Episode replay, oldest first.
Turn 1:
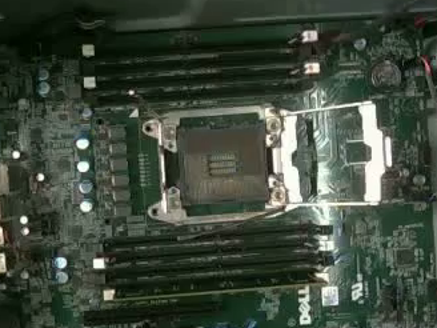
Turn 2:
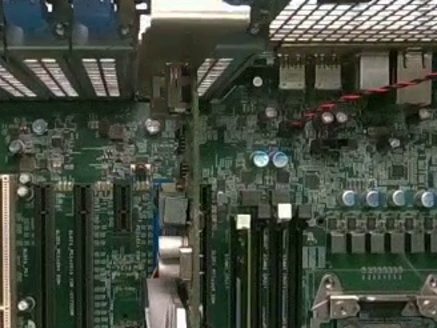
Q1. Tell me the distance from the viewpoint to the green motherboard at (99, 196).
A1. 26.7 cm.

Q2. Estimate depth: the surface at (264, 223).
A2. 26.6 cm.

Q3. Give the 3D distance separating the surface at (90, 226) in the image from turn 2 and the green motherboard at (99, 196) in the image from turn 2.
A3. 1.6 cm.

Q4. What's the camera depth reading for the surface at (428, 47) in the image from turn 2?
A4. 26.1 cm.

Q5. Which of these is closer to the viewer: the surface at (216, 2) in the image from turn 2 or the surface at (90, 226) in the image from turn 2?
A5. The surface at (216, 2) in the image from turn 2.

